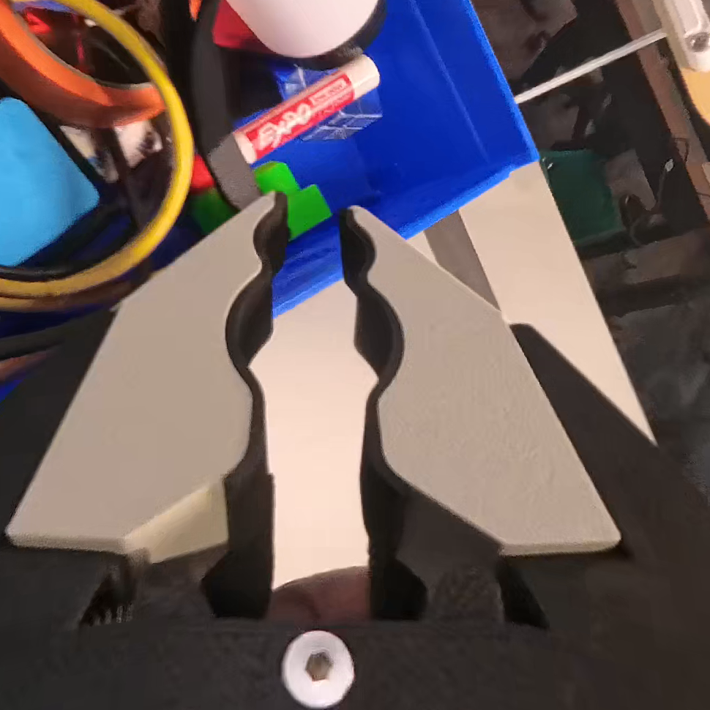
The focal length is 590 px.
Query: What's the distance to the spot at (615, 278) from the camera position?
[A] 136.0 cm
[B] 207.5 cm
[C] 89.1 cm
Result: B
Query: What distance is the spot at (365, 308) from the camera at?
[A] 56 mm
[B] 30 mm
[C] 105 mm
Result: C
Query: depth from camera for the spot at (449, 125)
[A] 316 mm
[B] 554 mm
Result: A
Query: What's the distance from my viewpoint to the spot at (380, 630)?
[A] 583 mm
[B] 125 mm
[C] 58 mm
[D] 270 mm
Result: C
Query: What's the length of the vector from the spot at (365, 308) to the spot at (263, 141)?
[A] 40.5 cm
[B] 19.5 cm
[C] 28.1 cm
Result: B
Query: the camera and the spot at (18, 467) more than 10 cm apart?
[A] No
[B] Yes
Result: A
